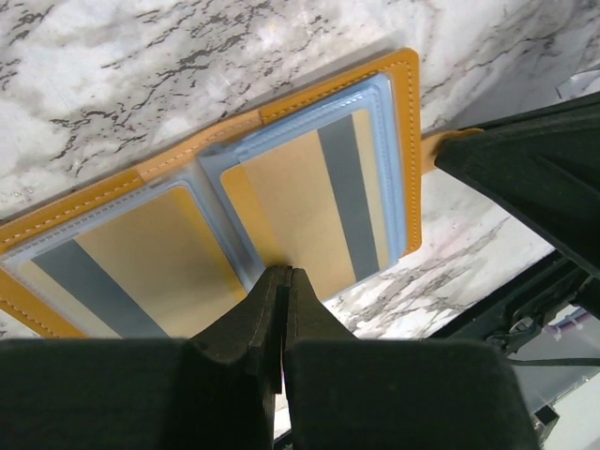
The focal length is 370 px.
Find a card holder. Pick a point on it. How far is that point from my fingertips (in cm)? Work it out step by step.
Where the fingertips would meet: at (286, 276), depth ≈ 14.9 cm
Card holder: at (153, 250), depth ≈ 12.3 cm
Ahead = object depth - fingertip depth = 12.3 - 14.9 = -2.6 cm
Right of the fingertips ≈ -4.4 cm
Down from the fingertips ≈ -1.2 cm
Straight-line distance = sqrt(ahead^2 + right^2 + down^2) = sqrt((-2.6)^2 + (-4.4)^2 + (-1.2)^2) = 5.2 cm
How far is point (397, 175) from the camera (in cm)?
14.7
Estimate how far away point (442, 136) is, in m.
0.16
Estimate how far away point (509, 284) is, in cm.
31.0
